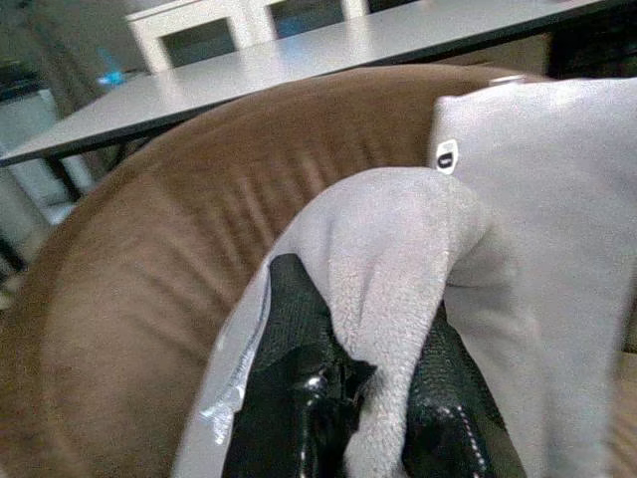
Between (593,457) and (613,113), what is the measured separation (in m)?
0.320

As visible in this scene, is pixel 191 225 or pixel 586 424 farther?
pixel 191 225

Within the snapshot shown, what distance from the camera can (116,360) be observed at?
0.446 m

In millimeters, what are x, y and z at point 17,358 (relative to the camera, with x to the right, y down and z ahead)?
(-304, 124, 409)

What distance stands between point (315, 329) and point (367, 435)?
0.017m

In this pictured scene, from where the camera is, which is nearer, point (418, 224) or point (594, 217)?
point (418, 224)

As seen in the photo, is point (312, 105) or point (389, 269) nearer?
point (389, 269)

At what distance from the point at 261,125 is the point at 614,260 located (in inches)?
17.75

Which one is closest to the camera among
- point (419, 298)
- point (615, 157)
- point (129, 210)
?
point (419, 298)

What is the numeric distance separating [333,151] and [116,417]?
0.421 m

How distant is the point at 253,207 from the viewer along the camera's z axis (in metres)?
0.569

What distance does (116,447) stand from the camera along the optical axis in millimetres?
423

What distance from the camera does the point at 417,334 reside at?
59 mm

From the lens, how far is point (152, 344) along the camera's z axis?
48.1cm

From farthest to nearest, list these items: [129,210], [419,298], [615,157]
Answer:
[129,210]
[615,157]
[419,298]

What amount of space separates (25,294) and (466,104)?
0.549m

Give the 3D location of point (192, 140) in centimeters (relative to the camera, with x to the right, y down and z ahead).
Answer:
(-18.1, -13.4, 57.9)

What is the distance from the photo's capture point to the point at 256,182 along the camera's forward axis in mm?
571

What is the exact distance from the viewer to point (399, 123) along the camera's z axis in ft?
1.883

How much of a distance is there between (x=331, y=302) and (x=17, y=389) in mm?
465

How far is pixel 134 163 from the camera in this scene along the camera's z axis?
567 millimetres

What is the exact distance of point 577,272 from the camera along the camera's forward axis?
37.7 cm

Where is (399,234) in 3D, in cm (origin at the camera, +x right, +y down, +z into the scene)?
(1.4, 0.0, 6.8)
